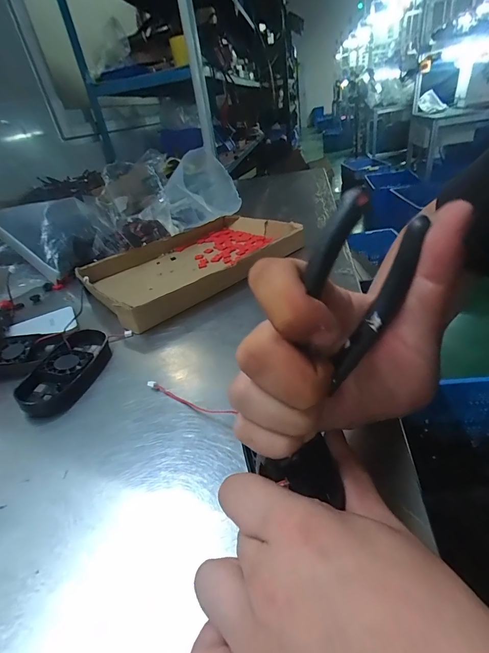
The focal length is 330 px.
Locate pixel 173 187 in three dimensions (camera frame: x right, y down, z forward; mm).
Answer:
(-147, -286, 673)

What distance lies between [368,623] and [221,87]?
1.886 metres

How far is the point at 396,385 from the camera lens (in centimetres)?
16.3

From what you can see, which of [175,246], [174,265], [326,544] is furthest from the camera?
[175,246]

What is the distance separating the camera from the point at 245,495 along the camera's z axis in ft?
0.513

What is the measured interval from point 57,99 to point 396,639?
1.398 m

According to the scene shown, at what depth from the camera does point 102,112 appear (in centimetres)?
136.6

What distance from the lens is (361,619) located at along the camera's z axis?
0.358 feet

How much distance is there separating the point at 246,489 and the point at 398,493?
128 millimetres

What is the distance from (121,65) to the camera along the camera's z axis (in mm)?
1121

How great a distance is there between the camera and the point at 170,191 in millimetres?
675

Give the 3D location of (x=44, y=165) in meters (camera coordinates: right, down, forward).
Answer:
(-0.695, -0.560, 1.136)

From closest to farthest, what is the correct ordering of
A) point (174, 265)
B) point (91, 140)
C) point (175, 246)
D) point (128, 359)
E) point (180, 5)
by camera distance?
point (128, 359) < point (174, 265) < point (175, 246) < point (180, 5) < point (91, 140)

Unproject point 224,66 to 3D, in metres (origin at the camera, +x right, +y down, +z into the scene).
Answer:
(-0.084, -1.089, 1.369)

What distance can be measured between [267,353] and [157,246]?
529mm

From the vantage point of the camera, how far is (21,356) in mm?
369

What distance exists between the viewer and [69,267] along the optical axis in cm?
60.2

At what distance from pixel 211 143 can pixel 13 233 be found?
3.171 ft

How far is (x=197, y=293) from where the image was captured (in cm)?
42.7

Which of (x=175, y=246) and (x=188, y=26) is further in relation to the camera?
(x=188, y=26)

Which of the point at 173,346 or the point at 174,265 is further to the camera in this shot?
the point at 174,265

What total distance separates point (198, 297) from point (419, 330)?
0.322 m

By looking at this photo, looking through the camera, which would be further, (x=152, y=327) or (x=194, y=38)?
(x=194, y=38)
